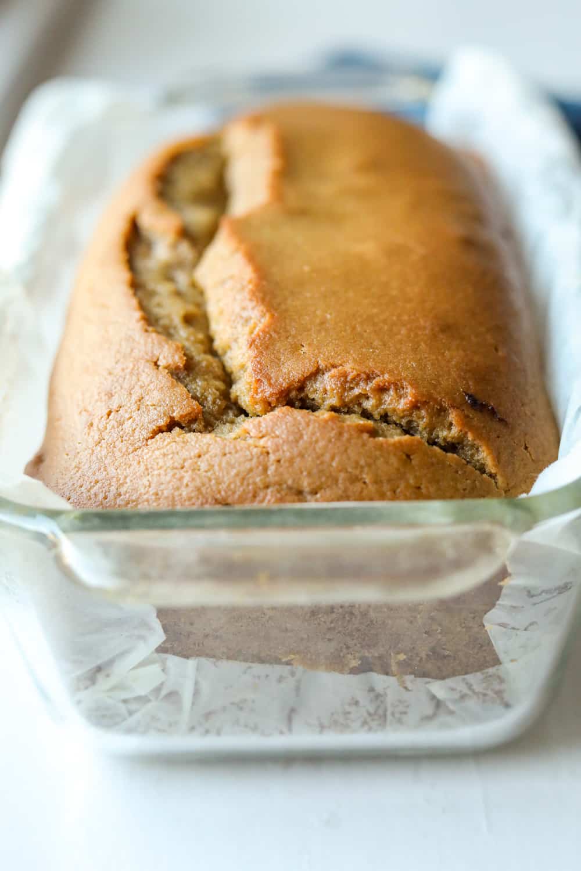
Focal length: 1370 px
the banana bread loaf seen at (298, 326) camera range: 12.6 inches
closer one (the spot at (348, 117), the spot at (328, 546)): The spot at (328, 546)
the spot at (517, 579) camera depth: 11.3 inches
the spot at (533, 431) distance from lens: 12.7 inches
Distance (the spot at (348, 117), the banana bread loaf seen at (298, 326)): 4.8 inches
